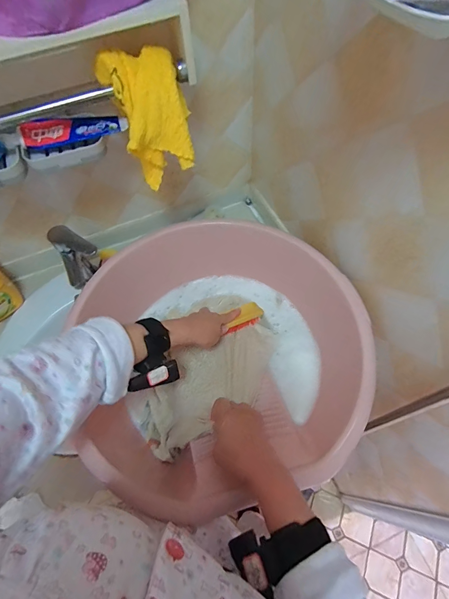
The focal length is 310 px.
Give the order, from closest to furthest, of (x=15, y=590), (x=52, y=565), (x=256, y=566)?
(x=15, y=590) < (x=52, y=565) < (x=256, y=566)

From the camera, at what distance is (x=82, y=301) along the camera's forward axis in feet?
1.703

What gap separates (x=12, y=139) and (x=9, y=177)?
58 mm

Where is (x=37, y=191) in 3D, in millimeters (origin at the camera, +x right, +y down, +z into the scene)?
(-366, -212, 617)

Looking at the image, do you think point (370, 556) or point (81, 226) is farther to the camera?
point (370, 556)

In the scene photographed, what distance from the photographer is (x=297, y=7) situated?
41.9 centimetres

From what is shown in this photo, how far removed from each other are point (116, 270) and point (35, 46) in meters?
0.316

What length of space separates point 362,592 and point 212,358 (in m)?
0.344

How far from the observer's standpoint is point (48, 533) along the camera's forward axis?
22.0 centimetres

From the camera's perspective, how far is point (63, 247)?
0.639 m

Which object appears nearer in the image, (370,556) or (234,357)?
(234,357)

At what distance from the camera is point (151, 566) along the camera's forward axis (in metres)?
0.219

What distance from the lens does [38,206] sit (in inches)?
25.63

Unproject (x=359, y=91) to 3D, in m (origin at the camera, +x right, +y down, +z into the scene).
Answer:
(0.161, -0.249, 0.377)

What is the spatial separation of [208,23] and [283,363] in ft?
1.911

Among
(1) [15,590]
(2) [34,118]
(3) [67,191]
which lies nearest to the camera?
(1) [15,590]

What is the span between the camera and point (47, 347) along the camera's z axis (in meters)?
0.314

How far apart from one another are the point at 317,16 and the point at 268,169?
0.335 m

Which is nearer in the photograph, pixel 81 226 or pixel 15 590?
pixel 15 590

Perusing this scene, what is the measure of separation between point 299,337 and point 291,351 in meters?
0.033

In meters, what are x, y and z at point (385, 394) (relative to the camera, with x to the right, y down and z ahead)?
(0.300, 0.177, 0.588)

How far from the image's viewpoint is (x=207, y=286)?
67.2cm

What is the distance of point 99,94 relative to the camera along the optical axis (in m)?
0.462
